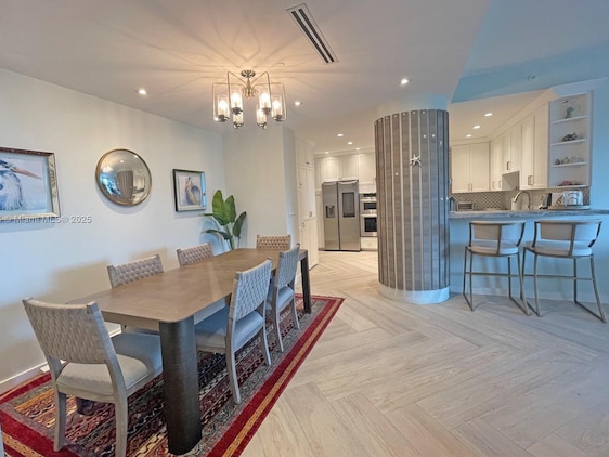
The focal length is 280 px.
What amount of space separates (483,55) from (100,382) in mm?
4294

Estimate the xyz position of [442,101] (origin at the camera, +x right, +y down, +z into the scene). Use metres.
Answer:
(1.61, -1.50, 3.28)

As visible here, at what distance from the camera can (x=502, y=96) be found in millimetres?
3449

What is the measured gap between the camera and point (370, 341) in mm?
2645

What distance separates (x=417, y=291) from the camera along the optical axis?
3485mm

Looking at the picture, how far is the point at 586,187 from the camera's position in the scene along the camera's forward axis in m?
3.20

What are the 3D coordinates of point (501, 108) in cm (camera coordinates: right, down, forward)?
(270, -166, 386)

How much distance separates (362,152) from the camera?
21.8 feet

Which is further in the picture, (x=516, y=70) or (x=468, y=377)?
(x=516, y=70)

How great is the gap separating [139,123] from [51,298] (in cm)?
197

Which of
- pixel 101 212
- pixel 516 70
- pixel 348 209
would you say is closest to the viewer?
pixel 101 212

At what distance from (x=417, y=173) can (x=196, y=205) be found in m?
2.96

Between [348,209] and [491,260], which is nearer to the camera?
[491,260]

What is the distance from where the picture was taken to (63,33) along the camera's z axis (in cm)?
168

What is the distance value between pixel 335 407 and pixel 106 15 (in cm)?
273

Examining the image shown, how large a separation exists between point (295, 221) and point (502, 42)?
10.9ft

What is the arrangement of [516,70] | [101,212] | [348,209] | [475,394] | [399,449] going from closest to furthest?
1. [399,449]
2. [475,394]
3. [101,212]
4. [516,70]
5. [348,209]

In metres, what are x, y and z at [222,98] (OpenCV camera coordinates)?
(-0.63, -1.01, 2.11)

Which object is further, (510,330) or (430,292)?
(430,292)

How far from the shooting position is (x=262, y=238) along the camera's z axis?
3.69m

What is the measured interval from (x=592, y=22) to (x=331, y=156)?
15.8 feet

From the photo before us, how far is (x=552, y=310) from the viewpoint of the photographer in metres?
3.11

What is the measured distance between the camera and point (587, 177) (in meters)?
3.18
